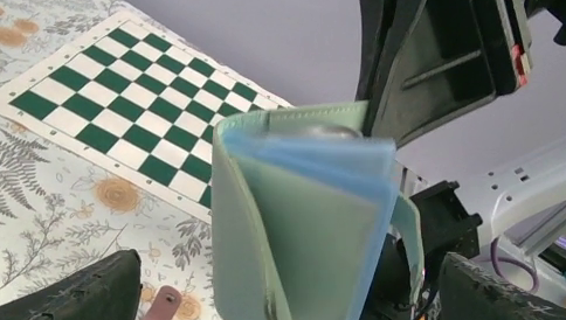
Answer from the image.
Operator: How far from the camera would you say pixel (x=462, y=88) is (meters)?
Robot: 0.244m.
Operator: Work out whether pixel (x=12, y=210) or pixel (x=447, y=262) is the more distant one.
Robot: Pixel (x=12, y=210).
Operator: distance from camera to pixel (x=347, y=232) (meters)?
Robot: 0.152m.
Operator: what depth is pixel (x=512, y=175) at
Report lengths in meters.
Robot: 0.503m.
Operator: If I'm looking through this camera, how far away is pixel (x=524, y=117) (meters)?
Robot: 0.774m.
Operator: How far from the camera would you say pixel (x=325, y=61) is (meters)?
Robot: 0.813m.
Operator: Please determine how far apart pixel (x=512, y=175) and pixel (x=347, y=232) are. Report lengths in meters.
Robot: 0.411m.
